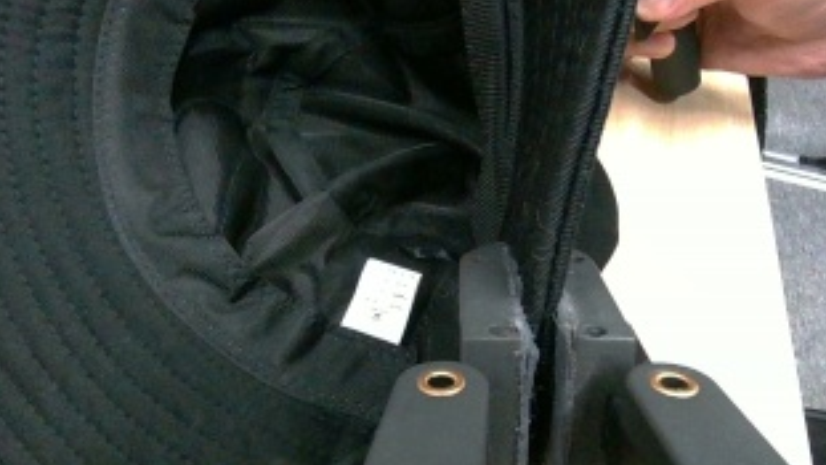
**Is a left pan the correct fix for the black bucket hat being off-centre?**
Yes.

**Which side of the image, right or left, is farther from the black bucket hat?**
Right.

